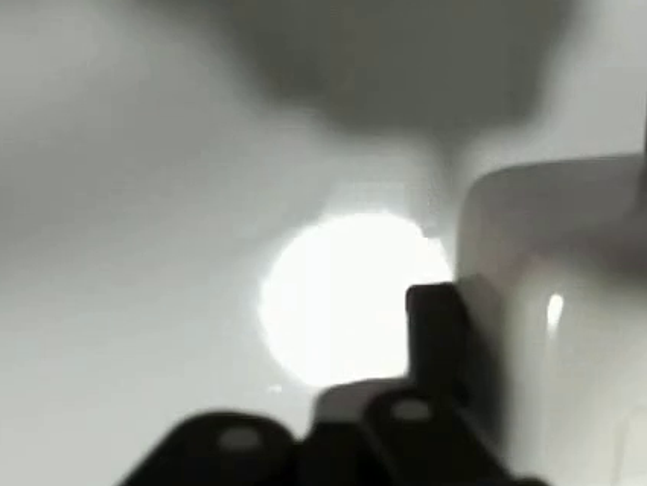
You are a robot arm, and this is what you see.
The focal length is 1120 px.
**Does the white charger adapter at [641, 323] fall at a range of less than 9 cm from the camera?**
no

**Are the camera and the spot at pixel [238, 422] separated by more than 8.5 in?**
no

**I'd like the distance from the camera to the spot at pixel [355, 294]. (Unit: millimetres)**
222 mm

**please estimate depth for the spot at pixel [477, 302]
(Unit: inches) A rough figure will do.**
6 in

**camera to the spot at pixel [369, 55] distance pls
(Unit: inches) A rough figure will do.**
8 in

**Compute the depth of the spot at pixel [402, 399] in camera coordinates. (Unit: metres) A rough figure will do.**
0.13 m

